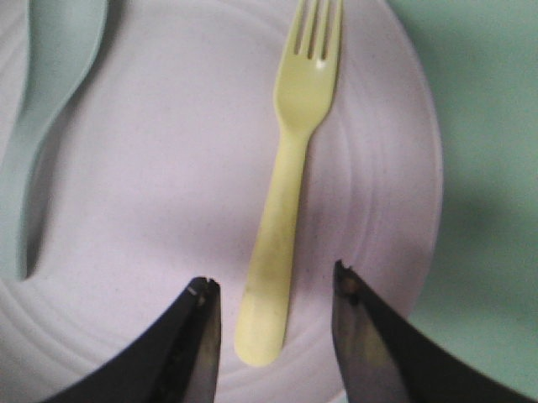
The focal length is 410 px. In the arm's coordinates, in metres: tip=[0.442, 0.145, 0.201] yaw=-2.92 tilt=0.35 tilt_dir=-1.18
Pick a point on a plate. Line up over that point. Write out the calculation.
Plate: at (163, 151)
Going straight down, the gripper lands at: (284, 261)
Offset right in the image ≈ -0.053 m
Offset up in the image ≈ 0.050 m
Image right, in the arm's axes = (cos(yaw), sin(yaw)) = (cos(-2.92), sin(-2.92)) = (-0.976, -0.220)
Image up, in the arm's axes = (-sin(yaw), cos(yaw)) = (0.220, -0.976)
Move = offset right × image right + offset up × image up = -0.053 × (-0.976, -0.220) + 0.050 × (0.220, -0.976) = (0.063, -0.037) m
Goal = tip + move = (0.442, 0.145) + (0.063, -0.037) = (0.505, 0.108) m
Length of the move = √(0.063² + (-0.037)²) = 0.073 m
Lined up before the move (within 0.02 m)? 0.073 ≥ 0.02, so no
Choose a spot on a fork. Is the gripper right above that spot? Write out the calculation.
Fork: at (307, 75)
Going straight down, the gripper lands at: (284, 261)
Offset right in the image ≈ 0.012 m
Offset up in the image ≈ 0.080 m
Image right, in the arm's axes = (cos(yaw), sin(yaw)) = (cos(-2.92), sin(-2.92)) = (-0.976, -0.220)
Image up, in the arm's axes = (-sin(yaw), cos(yaw)) = (0.220, -0.976)
Move = offset right × image right + offset up × image up = 0.012 × (-0.976, -0.220) + 0.080 × (0.220, -0.976) = (0.006, -0.081) m
Goal = tip + move = (0.442, 0.145) + (0.006, -0.081) = (0.448, 0.064) m
Length of the move = √(0.006² + (-0.081)²) = 0.081 m
Lined up (within 0.02 m)? 0.081 ≥ 0.02, so no
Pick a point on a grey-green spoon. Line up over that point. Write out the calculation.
Grey-green spoon: at (65, 28)
Going straight down, the gripper lands at: (284, 261)
Offset right in the image ≈ -0.087 m
Offset up in the image ≈ 0.101 m
Image right, in the arm's axes = (cos(yaw), sin(yaw)) = (cos(-2.92), sin(-2.92)) = (-0.976, -0.220)
Image up, in the arm's axes = (-sin(yaw), cos(yaw)) = (0.220, -0.976)
Move = offset right × image right + offset up × image up = -0.087 × (-0.976, -0.220) + 0.101 × (0.220, -0.976) = (0.107, -0.079) m
Goal = tip + move = (0.442, 0.145) + (0.107, -0.079) = (0.549, 0.066) m
Length of the move = √(0.107² + (-0.079)²) = 0.133 m
Lined up before the move (within 0.02 m)? 0.133 ≥ 0.02, so no
